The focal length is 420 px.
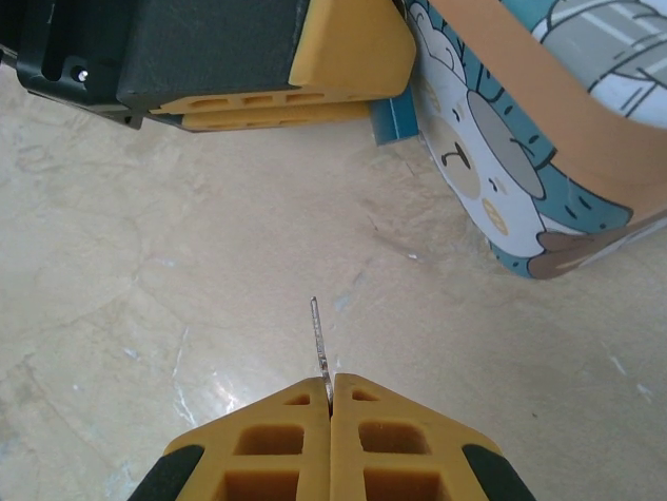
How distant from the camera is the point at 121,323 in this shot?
0.210m

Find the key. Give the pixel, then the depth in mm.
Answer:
[320,340], 167 mm

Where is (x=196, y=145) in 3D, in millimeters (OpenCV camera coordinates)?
(-75, -58, 226)

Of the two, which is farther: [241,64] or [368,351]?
[368,351]

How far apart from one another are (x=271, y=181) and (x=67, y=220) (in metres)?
0.138

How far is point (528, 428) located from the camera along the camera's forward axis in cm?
13.6

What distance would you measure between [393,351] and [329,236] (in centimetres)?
5.6

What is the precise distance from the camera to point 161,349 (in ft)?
0.645

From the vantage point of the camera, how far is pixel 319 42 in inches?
3.44

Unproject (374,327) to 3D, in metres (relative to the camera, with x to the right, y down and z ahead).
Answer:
(0.016, 0.030, 0.164)

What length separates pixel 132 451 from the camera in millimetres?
187

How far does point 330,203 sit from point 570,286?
100 millimetres

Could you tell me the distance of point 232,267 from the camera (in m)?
0.195

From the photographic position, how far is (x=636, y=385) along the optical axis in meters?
0.129

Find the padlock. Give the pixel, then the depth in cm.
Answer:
[394,121], 11.6 cm

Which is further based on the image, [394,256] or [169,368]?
[169,368]

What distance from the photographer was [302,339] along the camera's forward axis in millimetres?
173

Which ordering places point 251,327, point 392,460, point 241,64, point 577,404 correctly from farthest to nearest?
point 251,327 → point 577,404 → point 241,64 → point 392,460

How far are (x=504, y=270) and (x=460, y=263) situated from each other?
0.016 meters
